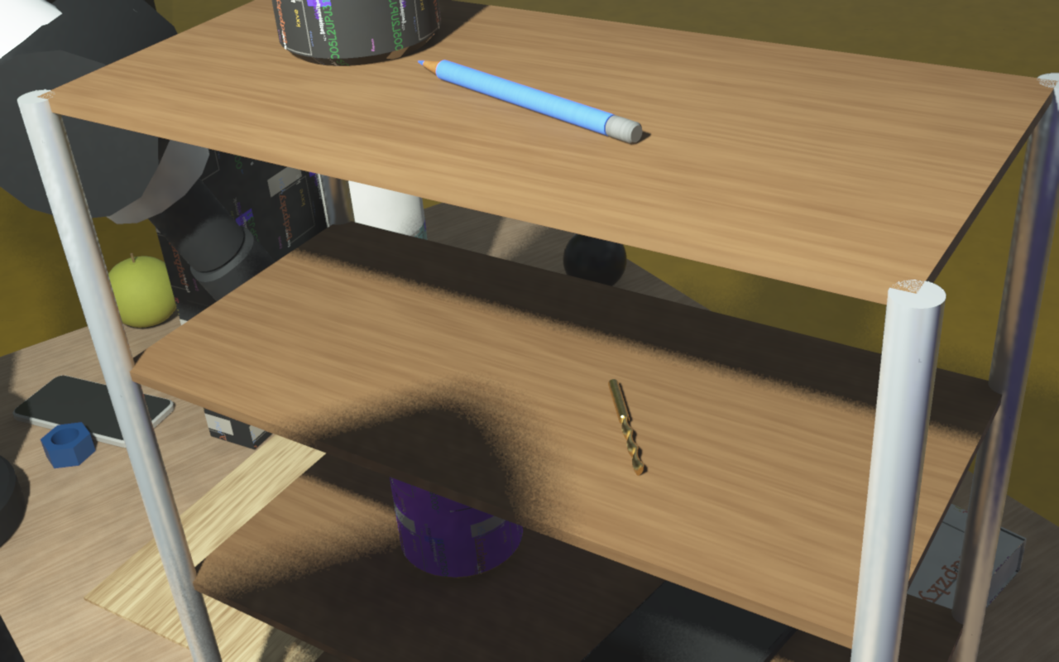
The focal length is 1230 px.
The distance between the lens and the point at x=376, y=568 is 73.0 cm.
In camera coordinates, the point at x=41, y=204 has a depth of 74.7 cm.
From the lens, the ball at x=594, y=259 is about 125.0 cm away.
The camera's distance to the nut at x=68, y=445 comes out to 109.5 cm.
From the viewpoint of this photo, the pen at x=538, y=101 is 50.6 cm away.
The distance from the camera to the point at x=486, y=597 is 70.3 cm.
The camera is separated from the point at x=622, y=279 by 131.1 cm.
